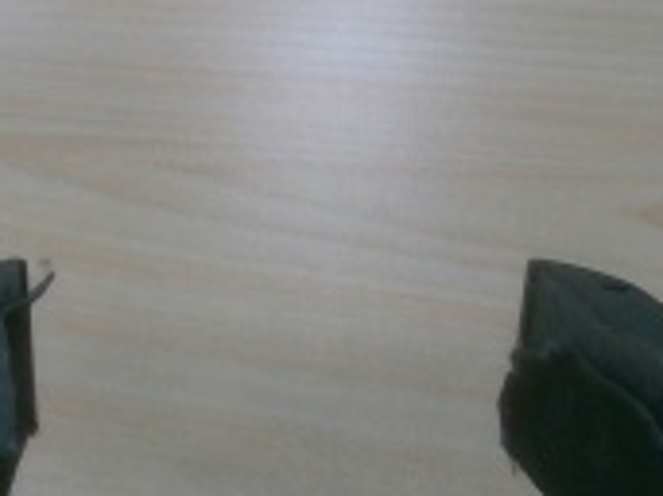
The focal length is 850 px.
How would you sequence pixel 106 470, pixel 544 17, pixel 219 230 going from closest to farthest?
pixel 106 470, pixel 219 230, pixel 544 17

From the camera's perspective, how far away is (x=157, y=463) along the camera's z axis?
6.07 inches

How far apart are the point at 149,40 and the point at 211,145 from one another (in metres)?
0.055

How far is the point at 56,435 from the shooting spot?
15.7cm

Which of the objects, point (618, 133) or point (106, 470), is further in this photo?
point (618, 133)

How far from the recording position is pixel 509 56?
25.2 cm

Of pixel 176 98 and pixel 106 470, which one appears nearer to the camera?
pixel 106 470

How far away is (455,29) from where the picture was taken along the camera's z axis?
0.263 meters

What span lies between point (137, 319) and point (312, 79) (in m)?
0.097

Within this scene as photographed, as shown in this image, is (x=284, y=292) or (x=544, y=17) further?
(x=544, y=17)

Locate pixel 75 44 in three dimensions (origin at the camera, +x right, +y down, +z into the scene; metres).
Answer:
(-0.079, -0.063, 0.252)

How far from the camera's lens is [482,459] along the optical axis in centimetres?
15.9

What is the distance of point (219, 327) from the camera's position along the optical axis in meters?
0.178

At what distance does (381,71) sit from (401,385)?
0.355 ft

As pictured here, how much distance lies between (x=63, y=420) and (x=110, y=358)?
17 mm

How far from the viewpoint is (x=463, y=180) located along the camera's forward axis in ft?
0.702

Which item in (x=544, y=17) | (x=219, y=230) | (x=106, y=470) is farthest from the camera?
(x=544, y=17)

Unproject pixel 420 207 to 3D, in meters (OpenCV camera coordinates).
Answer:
(0.020, -0.010, 0.207)

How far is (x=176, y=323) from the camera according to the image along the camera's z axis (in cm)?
17.8

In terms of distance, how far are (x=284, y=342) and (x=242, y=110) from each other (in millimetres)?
81

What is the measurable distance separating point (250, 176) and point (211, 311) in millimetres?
45

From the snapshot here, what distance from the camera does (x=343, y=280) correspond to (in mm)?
189

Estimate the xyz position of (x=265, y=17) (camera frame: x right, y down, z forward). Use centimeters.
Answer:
(-2.1, -7.2, 26.4)
